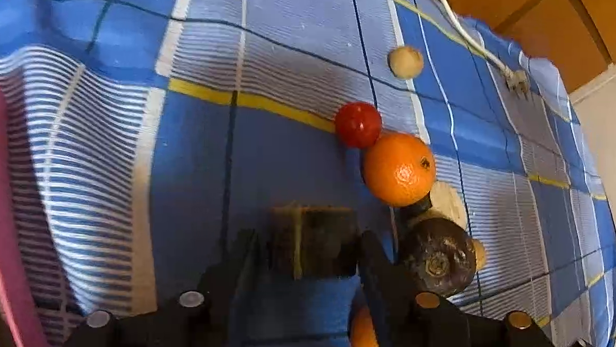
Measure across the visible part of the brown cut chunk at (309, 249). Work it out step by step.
Physical span ≈ 2.5 cm
Opposite edges: (308, 278), (311, 206)
Apparent span = √((311 − 308)² + (278 − 206)²) = 72 px
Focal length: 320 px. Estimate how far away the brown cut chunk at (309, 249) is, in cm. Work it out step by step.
Depth = focal length × physical span / apparent span = 320 × 2.5 / 72 = 11.1 cm
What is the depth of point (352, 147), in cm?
17.2
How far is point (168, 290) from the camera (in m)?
0.10
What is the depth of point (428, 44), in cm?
26.3
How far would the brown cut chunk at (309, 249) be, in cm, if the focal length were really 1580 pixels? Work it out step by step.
Depth = focal length × physical span / apparent span = 1580 × 2.5 / 72 = 54.9 cm
